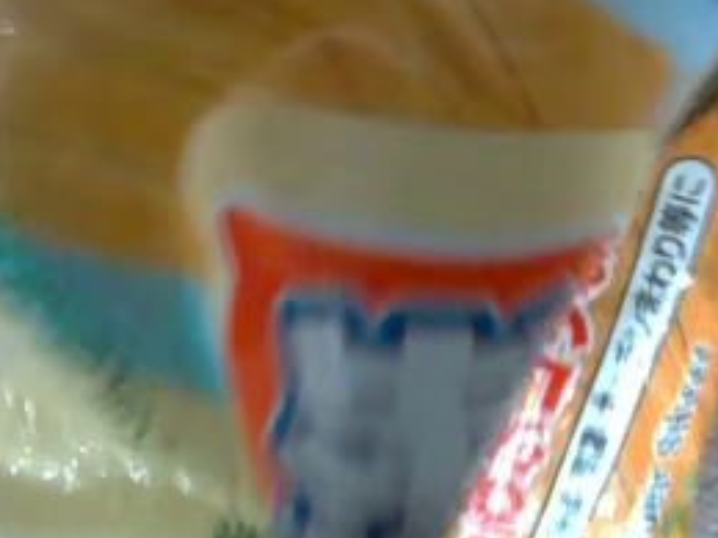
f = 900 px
**Question:** How much distance separates the camera from the point at (556, 23)?
**Answer:** About 0.12 meters from the camera.

**Question:** distance from camera to the point at (100, 497)?
**Answer:** The depth is 0.13 meters.

**Question:** Kindly provide the distance between the point at (556, 23) and the point at (343, 37).
**Answer:** Close to 0.03 meters.

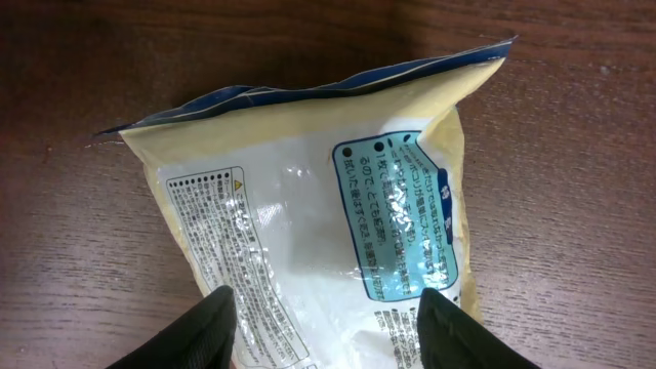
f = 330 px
**Question:** How much distance separates the camera from the point at (262, 280)?
**Answer:** About 0.12 meters from the camera.

**Question:** distance from camera to the point at (467, 341)?
**Answer:** The depth is 0.06 meters.

**Question:** Kindly provide the distance between the point at (262, 280) and the point at (467, 341).
**Answer:** Close to 0.08 meters.

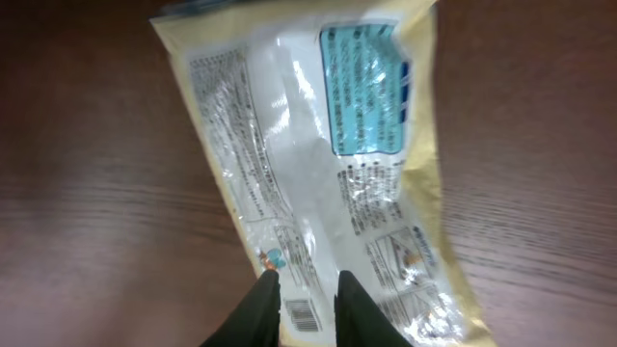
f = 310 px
**Question:** How much distance separates the camera from the point at (350, 265)?
**Answer:** About 0.18 meters from the camera.

**Question:** distance from camera to the point at (554, 43)?
**Answer:** The depth is 0.15 meters.

**Question:** Kindly provide the distance between the point at (167, 332) and the point at (59, 204).
**Answer:** Close to 0.12 meters.

